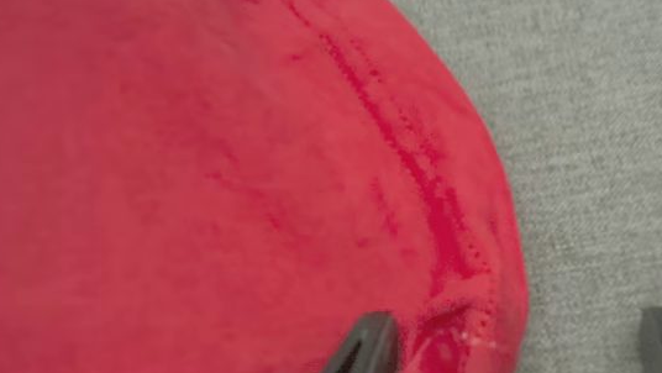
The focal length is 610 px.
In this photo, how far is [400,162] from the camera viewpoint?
119 mm

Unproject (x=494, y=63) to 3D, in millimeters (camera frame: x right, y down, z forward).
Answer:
(36, -27, 135)

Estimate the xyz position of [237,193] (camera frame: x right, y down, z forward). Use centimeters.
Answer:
(-1.6, 0.2, 11.8)

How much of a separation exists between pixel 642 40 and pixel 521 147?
39 mm

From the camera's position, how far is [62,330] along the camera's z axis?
4.33 inches

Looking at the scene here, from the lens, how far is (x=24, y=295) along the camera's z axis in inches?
4.45

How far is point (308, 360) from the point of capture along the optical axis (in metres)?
0.101

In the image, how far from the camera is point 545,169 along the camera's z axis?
0.369 feet

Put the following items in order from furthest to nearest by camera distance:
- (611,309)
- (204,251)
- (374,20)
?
(374,20)
(204,251)
(611,309)

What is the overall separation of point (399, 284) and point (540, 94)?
5.2 cm

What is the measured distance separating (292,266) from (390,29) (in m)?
0.058

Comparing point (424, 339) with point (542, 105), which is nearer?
point (424, 339)

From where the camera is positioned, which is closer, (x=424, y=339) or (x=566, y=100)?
(x=424, y=339)

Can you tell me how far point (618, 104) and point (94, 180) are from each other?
0.098 meters

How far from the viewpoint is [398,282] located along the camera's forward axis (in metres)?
0.105

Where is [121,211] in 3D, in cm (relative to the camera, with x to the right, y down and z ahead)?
(-3.5, 0.5, 11.8)

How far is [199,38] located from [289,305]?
0.183ft

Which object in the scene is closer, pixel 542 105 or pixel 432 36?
pixel 542 105

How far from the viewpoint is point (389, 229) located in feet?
0.365

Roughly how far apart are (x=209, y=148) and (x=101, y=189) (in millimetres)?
19

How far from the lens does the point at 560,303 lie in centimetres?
9.5

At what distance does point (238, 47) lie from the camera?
5.39 inches

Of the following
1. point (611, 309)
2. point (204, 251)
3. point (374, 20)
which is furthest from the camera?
point (374, 20)
